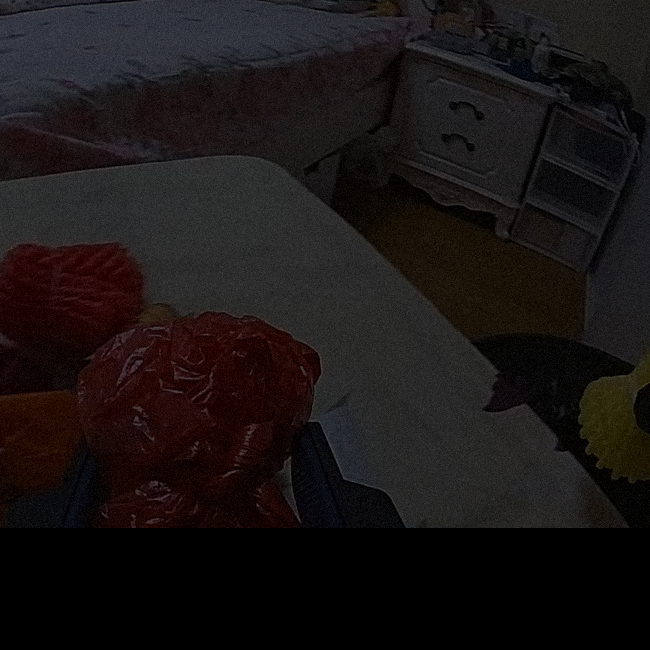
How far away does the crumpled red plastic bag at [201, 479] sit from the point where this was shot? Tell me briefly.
About 97 mm.

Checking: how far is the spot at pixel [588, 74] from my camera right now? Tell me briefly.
Roughly 1642 mm.

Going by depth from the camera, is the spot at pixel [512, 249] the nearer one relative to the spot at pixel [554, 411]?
no

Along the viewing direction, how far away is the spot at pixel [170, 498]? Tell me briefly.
Approximately 95 mm.

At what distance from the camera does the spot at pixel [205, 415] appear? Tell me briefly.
That's 102 mm.

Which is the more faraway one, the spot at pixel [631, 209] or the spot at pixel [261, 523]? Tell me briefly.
The spot at pixel [631, 209] is further.

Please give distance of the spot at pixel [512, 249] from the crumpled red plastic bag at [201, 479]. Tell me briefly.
About 1931 mm.

